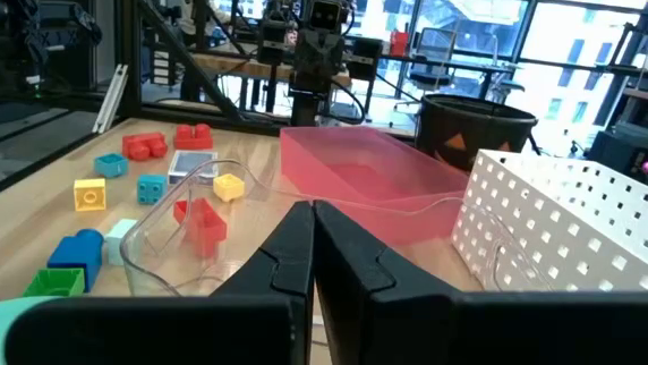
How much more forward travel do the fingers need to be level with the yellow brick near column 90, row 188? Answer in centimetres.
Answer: 28.5 centimetres.
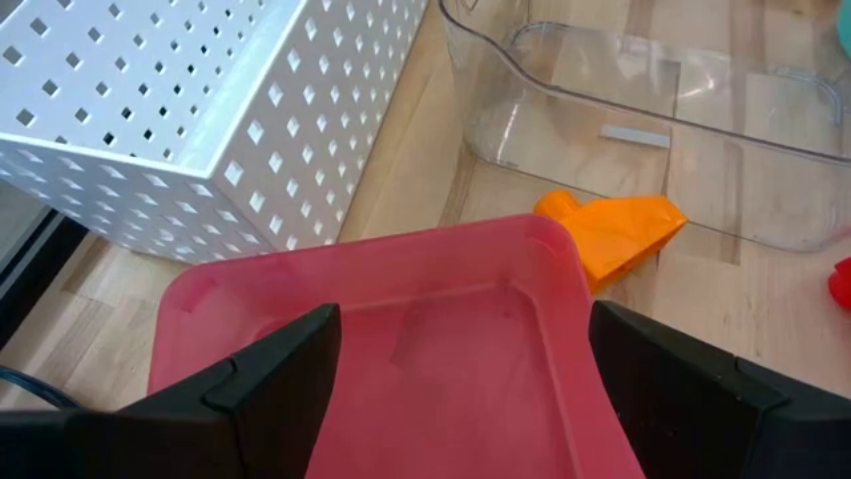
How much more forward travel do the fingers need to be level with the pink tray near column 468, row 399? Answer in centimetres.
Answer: 8.6 centimetres.
